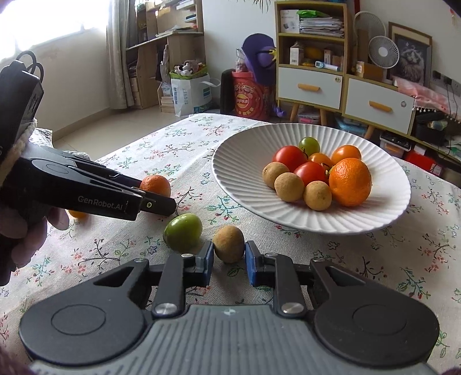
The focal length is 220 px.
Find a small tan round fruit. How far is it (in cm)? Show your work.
Pixel: (288, 185)
Edge pixels: (274, 187), (304, 187)
Apparent size = 304 - 274 = 30 px
Actual size ≈ 2.5 cm
Depth = focal length * actual size / apparent size = 220 * 2.5 / 30 = 18.3 cm
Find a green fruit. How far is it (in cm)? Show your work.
Pixel: (183, 232)
Edge pixels: (169, 247), (198, 217)
Apparent size = sqrt((198 - 169)^2 + (247 - 217)^2) = 42 px
Actual size ≈ 3.4 cm
Depth = focal length * actual size / apparent size = 220 * 3.4 / 42 = 17.8 cm
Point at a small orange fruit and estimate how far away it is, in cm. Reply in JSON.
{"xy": [349, 181], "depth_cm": 15.5}
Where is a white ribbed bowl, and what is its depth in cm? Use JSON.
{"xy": [241, 158], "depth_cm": 23.2}
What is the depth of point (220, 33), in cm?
129.9
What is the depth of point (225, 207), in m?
0.22
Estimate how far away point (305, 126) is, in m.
0.28
